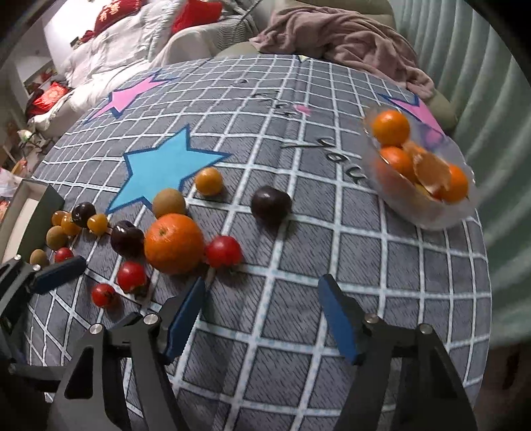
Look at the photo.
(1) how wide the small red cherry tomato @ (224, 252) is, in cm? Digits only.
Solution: 2.2
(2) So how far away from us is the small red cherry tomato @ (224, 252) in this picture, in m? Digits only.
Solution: 0.118
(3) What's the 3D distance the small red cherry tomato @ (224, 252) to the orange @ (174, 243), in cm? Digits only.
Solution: 2.9
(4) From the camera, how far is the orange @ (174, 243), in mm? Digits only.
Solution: 107
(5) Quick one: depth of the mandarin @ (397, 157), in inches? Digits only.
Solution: 4.6
